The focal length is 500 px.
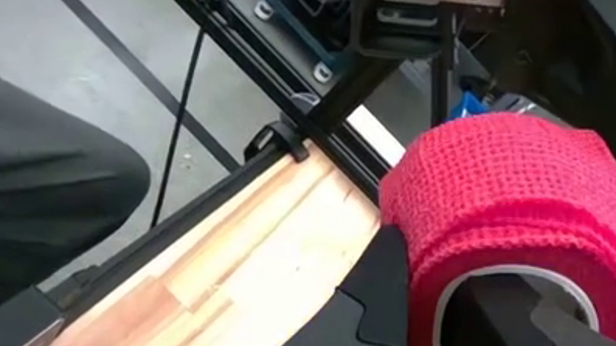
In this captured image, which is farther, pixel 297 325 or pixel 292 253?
pixel 292 253

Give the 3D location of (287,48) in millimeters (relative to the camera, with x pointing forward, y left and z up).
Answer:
(2527, 91, 620)

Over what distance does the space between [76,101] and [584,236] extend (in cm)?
173.9

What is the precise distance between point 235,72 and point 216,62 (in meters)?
0.084

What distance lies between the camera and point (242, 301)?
0.444m

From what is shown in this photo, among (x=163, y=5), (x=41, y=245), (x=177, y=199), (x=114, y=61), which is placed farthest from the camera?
(x=163, y=5)

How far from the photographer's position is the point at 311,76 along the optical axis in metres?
2.495

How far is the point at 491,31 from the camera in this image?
16.7 cm

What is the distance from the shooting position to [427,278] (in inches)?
3.18

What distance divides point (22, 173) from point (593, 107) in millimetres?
631

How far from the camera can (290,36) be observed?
2629 mm

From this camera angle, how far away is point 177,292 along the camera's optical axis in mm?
413

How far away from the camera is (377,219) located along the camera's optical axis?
0.641 m

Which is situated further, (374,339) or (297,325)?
(297,325)

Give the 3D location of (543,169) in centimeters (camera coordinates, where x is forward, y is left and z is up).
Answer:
(8.2, -4.1, 0.1)

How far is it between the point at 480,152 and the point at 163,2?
2337 millimetres

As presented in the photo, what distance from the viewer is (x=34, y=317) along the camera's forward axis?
29.1cm
